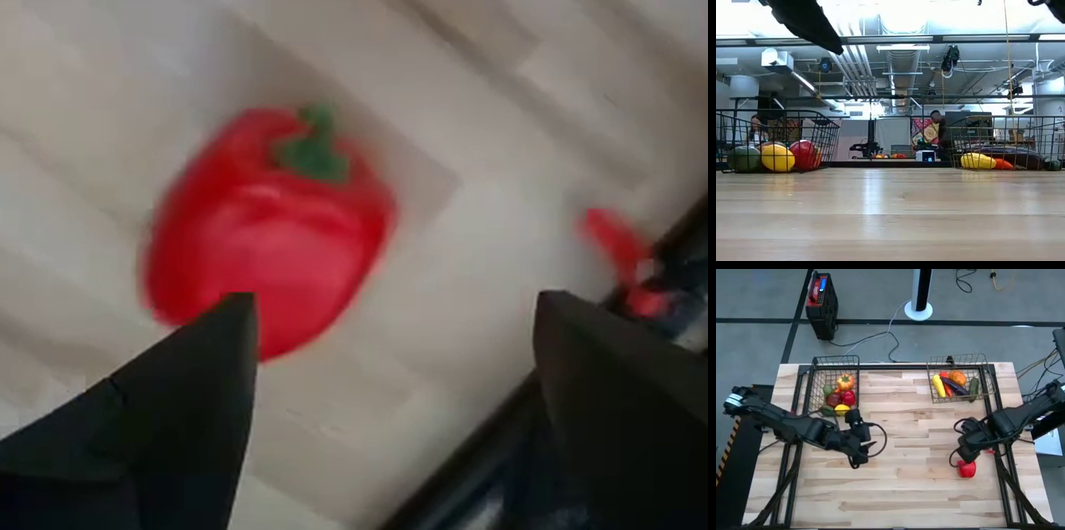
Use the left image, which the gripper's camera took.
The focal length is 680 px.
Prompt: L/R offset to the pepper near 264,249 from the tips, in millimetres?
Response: For the pepper near 264,249: 37 mm left.

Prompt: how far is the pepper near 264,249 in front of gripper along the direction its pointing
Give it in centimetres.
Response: 9.4 cm from the fingertips.

